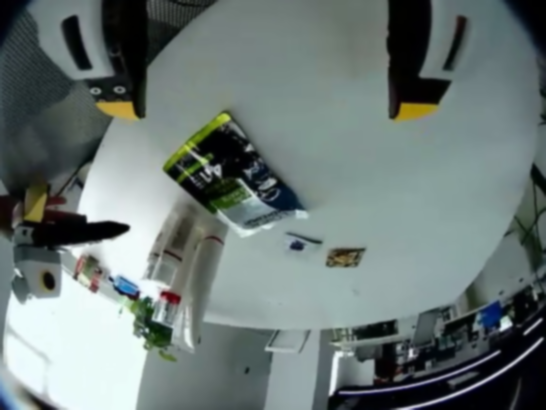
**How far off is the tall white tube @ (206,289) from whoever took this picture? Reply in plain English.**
Seen from the camera, the tall white tube @ (206,289) lies at a depth of 0.222 metres.

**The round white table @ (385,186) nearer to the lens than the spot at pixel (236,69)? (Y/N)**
N.

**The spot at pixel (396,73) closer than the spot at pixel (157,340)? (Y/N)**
Y.

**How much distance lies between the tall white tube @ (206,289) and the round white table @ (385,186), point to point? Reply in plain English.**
The estimated distance from the round white table @ (385,186) to the tall white tube @ (206,289) is 0.246 metres.

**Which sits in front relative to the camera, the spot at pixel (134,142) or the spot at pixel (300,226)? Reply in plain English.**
Of the two, the spot at pixel (134,142) and the spot at pixel (300,226), the one nearest the camera is the spot at pixel (134,142).

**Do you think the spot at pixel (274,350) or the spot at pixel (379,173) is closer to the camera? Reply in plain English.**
Looking at the spot at pixel (274,350) and the spot at pixel (379,173), the camera sits closer to the spot at pixel (379,173).

